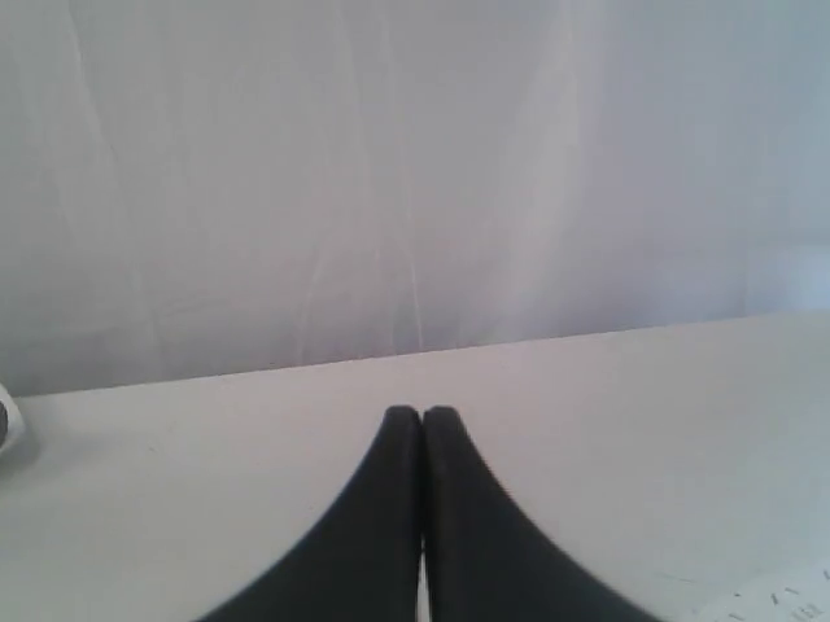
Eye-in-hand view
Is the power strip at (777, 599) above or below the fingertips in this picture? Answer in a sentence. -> The power strip at (777, 599) appears below the fingertips in the picture.
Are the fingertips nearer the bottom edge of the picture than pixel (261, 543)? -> No.
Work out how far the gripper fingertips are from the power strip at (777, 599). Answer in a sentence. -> The distance separating the power strip at (777, 599) from the fingertips is 352 millimeters.
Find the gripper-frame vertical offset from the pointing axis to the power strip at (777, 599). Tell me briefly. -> Go 224 millimeters down.
